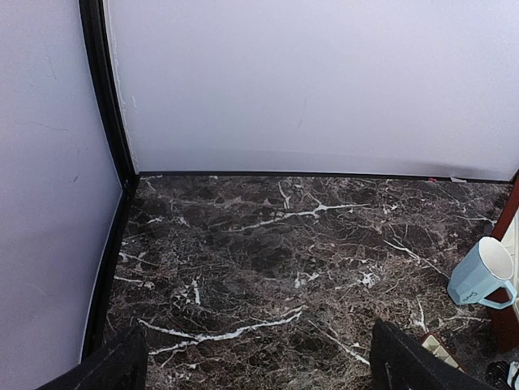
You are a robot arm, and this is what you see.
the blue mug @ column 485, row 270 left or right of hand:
right
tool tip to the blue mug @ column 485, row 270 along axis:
16.6 centimeters
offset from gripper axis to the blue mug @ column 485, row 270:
33.4 centimeters right and 13.1 centimeters down
